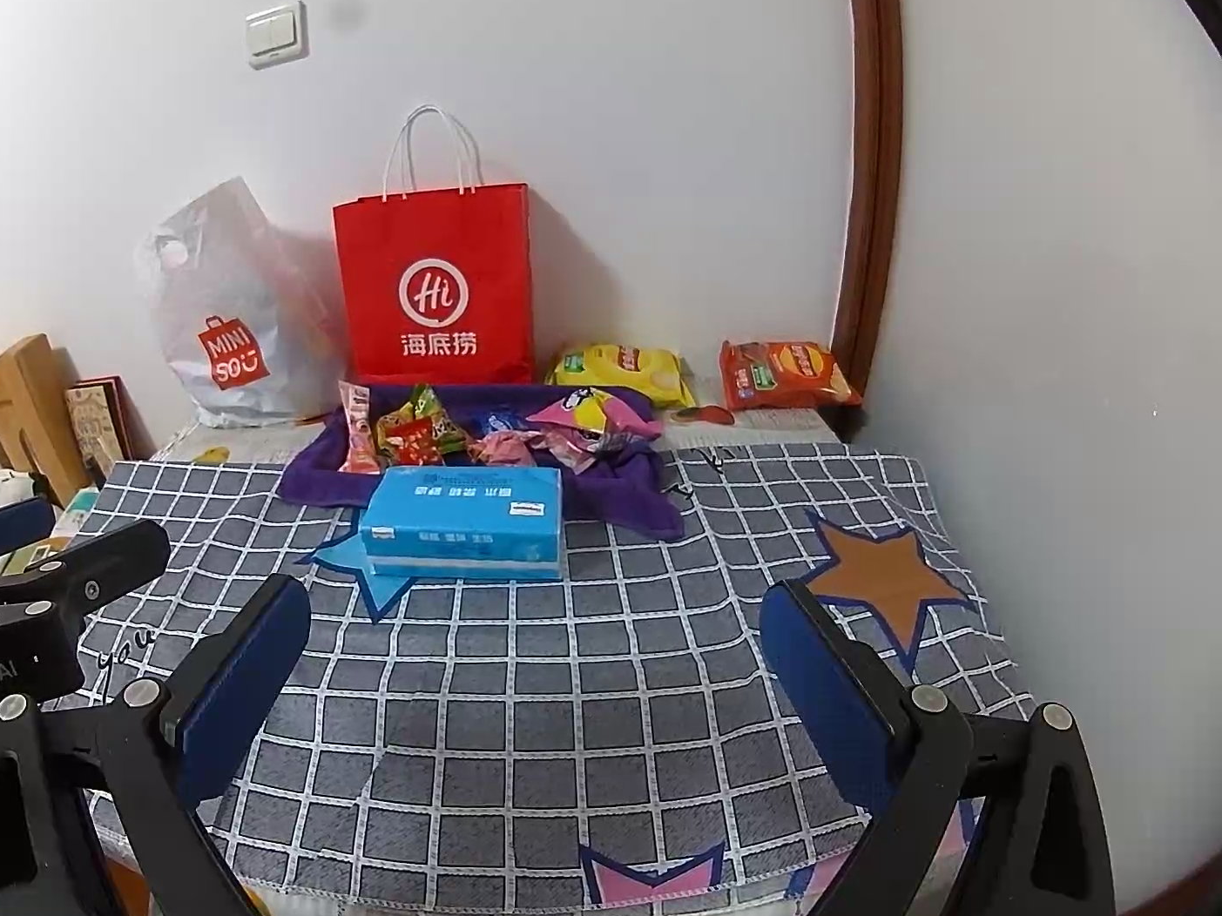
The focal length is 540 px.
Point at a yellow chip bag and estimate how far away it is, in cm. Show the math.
Pixel: (648, 371)
Edges: (561, 357), (685, 383)
Apparent size = √((685 − 561)² + (383 − 357)²) = 127 px
Actual size ≈ 16.4 cm
Distance from the camera = focal length × actual size ÷ apparent size = 540 × 16.4 ÷ 127 = 69.7 cm
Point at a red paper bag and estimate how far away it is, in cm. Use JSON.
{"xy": [435, 268], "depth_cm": 60.3}
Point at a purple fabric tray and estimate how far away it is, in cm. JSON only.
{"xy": [619, 488], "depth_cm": 46.9}
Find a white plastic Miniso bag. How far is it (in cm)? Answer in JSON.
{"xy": [246, 340], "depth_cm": 59.9}
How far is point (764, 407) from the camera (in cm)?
67.1
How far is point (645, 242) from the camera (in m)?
0.68
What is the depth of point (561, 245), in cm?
68.6
